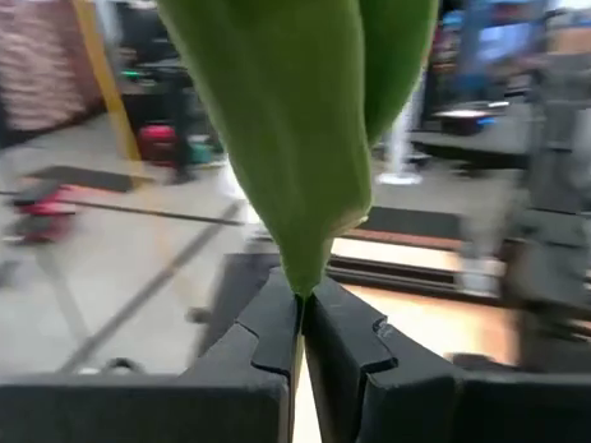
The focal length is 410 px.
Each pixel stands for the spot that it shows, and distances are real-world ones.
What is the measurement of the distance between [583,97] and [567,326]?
280mm

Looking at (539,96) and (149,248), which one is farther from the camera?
(149,248)

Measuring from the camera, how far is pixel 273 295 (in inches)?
3.50

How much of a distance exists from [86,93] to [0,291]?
427.9 centimetres

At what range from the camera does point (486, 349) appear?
2.192 ft

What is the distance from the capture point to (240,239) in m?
2.846

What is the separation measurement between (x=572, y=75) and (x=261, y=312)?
61.8 cm

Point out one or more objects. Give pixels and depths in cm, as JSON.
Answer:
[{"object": "broad leaf", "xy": [291, 118], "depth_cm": 7.3}]

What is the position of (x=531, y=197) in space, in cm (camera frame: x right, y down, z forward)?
(27.1, -2.8, 49.7)

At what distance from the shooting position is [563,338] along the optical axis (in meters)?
0.441

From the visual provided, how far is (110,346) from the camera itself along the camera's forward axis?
1898 mm

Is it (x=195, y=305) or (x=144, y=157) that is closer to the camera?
(x=195, y=305)

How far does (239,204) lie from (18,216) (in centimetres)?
176.2

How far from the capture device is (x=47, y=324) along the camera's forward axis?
2.041 m

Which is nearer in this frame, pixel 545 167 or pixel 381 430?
pixel 381 430

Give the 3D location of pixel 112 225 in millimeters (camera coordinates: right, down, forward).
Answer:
(-1394, 29, 3042)

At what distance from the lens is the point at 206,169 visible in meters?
4.122

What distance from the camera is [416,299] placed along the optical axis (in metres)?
0.782
